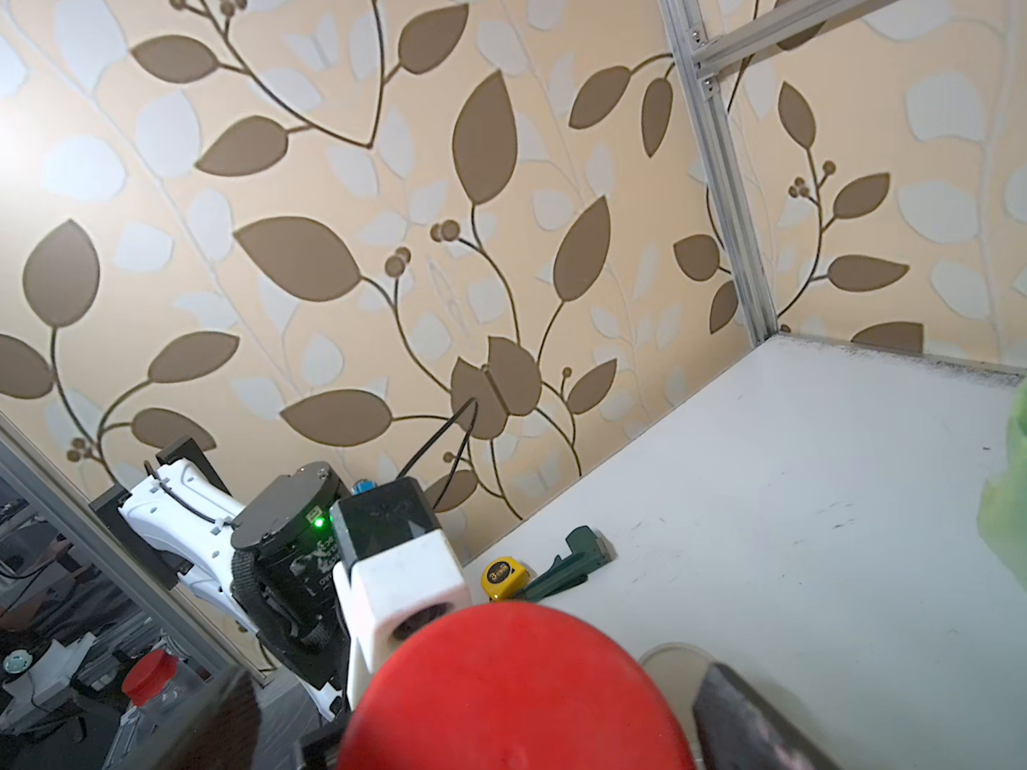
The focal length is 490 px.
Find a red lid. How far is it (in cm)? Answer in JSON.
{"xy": [517, 747], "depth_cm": 8.3}
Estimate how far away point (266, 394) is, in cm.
67.8
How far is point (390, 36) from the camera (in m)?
0.606
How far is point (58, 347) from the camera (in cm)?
59.9
